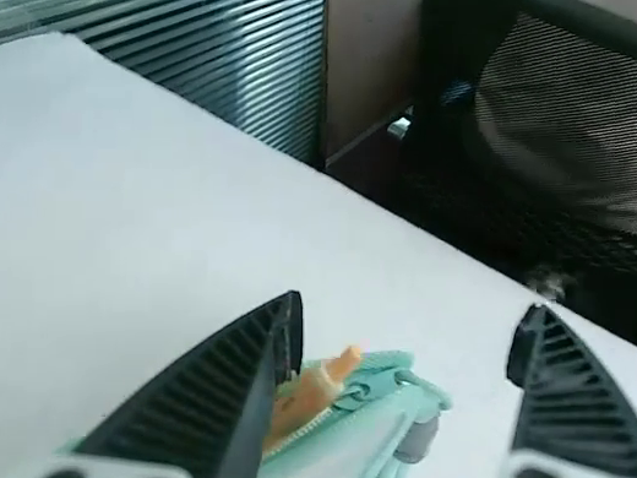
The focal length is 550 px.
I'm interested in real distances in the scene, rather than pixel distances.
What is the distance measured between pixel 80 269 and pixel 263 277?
138 mm

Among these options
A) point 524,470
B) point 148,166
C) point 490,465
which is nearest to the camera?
point 524,470

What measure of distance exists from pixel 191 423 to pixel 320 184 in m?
0.437

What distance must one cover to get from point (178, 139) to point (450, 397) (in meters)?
0.346

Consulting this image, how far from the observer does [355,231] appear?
48.5 cm

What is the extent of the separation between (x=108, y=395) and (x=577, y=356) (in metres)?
0.325

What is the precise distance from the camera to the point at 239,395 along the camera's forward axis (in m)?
0.098

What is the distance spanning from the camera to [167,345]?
1.283 feet

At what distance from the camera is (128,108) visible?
1.859 feet

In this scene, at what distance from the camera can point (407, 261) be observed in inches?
18.42

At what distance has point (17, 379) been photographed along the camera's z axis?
1.190 feet

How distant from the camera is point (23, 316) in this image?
39.4cm

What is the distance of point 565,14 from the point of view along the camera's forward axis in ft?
1.866

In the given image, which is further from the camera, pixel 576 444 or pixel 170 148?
pixel 170 148

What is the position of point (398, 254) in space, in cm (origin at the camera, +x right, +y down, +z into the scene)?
(6.9, 1.3, 47.2)

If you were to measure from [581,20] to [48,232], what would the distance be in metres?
0.548

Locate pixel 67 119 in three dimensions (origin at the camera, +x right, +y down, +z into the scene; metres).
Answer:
(-0.244, -0.117, 0.545)

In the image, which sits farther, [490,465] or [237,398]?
[490,465]

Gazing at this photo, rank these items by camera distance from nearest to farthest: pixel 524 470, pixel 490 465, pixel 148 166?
pixel 524 470
pixel 490 465
pixel 148 166

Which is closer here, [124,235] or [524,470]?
[524,470]

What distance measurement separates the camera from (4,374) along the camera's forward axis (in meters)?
0.364

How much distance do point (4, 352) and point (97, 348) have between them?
0.190ft

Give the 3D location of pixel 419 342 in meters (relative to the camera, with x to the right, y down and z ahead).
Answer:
(0.076, 0.078, 0.417)
